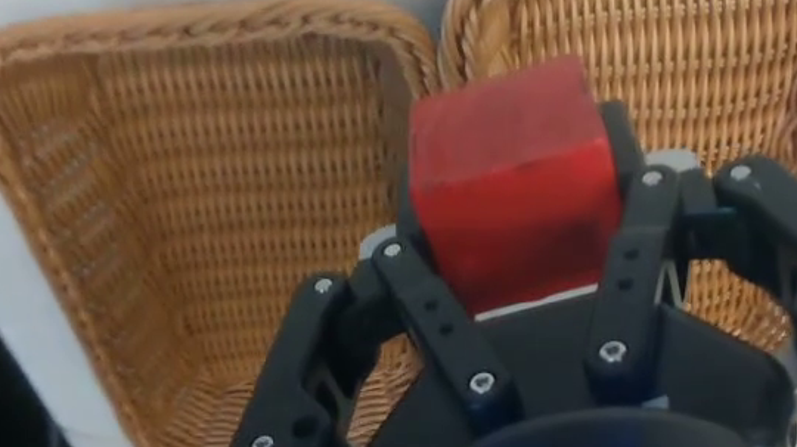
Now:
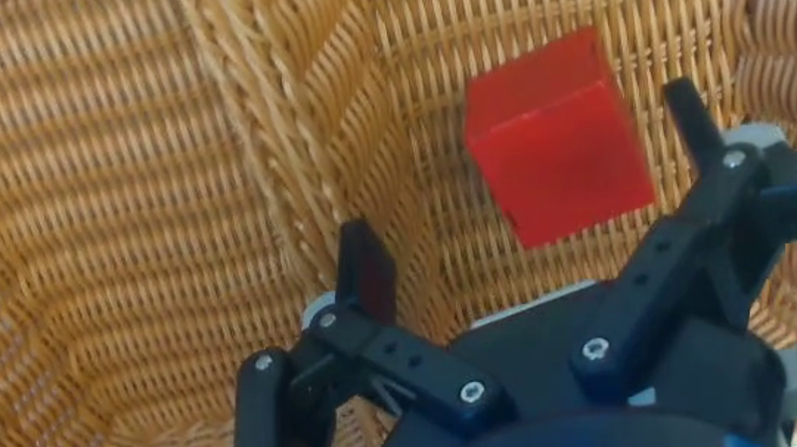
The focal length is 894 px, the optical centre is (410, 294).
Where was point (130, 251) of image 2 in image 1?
[260, 241]
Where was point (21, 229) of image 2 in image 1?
[170, 213]
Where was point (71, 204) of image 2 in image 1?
[222, 199]
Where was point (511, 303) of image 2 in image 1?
hidden
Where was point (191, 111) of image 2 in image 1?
[349, 144]
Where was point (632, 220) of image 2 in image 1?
hidden
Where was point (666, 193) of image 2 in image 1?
hidden
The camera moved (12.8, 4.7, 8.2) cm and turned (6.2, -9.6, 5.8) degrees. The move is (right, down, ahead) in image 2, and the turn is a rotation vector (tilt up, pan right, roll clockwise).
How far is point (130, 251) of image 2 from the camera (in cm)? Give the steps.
Same point in image 1: (260, 241)
Lens distortion: small
Without the rotation = (260, 241) rotated by (-6.2, 9.6, -5.8) degrees = (411, 346)
Disparity in x = 411 - 130 = 281 px
Pixels from centre = 411 - 410 = 1 px
Depth = (focal length * move right - pixels from centre * move ahead) / disparity = (894 * 12.8 - 1 * 8.2) / 281 = (11443.2 - 8.2) / 281 = 11435 / 281 = 40.7 cm
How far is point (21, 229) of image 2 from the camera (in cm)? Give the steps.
Same point in image 1: (170, 213)
Lens distortion: small
Without the rotation = (170, 213) rotated by (-6.2, 9.6, -5.8) degrees = (324, 327)
Disparity in x = 324 - 21 = 303 px
Pixels from centre = 324 - 410 = -86 px
Depth = (focal length * move right - pixels from centre * move ahead) / disparity = (894 * 12.8 - (-86) * 8.2) / 303 = (11443.2 - (-705.2)) / 303 = 12148.4 / 303 = 40.1 cm
